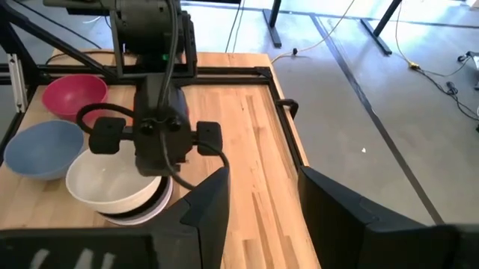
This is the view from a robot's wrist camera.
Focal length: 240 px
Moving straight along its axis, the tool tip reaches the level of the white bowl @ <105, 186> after 27 cm.
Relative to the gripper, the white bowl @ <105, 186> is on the left.
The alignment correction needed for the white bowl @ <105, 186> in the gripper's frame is 25 cm to the left and 18 cm down.
